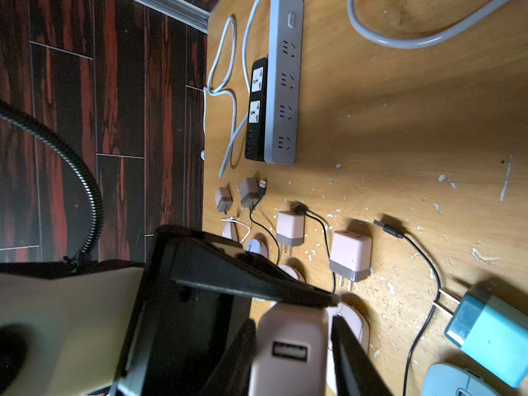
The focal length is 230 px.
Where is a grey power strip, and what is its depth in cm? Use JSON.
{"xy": [284, 88], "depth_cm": 33.1}
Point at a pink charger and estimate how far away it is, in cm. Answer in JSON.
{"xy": [287, 371], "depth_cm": 7.3}
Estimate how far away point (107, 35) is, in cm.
60.7
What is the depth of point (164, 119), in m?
0.713
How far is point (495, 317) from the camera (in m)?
0.153
